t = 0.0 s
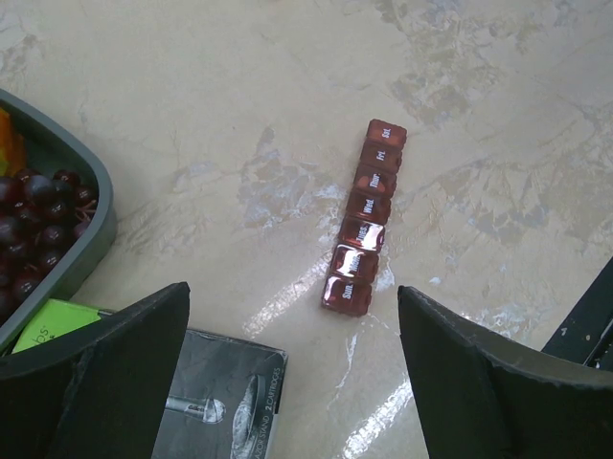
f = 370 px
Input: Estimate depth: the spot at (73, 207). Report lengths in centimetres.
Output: 30.2 centimeters
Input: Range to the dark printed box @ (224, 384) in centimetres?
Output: 25.2 centimeters
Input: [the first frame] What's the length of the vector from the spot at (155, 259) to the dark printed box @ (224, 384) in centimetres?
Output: 13.9 centimeters
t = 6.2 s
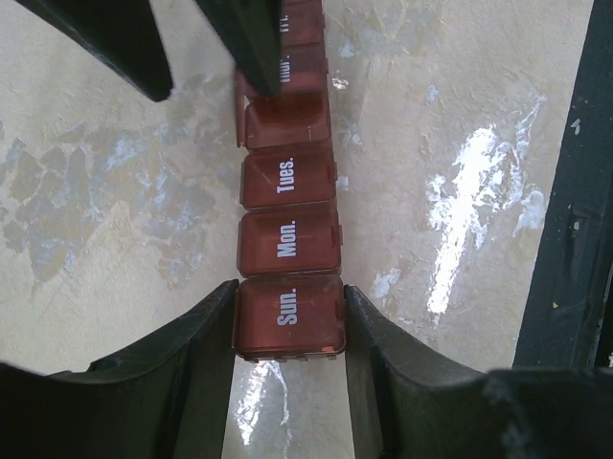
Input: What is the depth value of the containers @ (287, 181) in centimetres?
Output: 15.0 centimeters
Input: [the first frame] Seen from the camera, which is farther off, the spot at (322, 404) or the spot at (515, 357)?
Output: The spot at (322, 404)
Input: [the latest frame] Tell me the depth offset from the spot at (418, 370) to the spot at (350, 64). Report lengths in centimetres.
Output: 14.2 centimeters
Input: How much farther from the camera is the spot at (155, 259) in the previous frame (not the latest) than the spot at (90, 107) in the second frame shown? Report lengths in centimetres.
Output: 10.5 centimeters
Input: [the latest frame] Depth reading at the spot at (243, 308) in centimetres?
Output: 13.2 centimeters
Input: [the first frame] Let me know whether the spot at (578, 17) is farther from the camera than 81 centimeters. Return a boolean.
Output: False
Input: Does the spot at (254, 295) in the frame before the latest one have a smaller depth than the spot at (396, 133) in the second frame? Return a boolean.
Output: False
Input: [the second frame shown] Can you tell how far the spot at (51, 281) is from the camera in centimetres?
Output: 22.0 centimeters
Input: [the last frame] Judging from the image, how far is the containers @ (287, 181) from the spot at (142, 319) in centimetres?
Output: 12.7 centimeters
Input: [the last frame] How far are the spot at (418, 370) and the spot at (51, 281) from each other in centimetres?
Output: 23.1 centimeters
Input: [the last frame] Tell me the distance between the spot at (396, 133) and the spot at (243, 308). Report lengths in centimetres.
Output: 13.0 centimeters
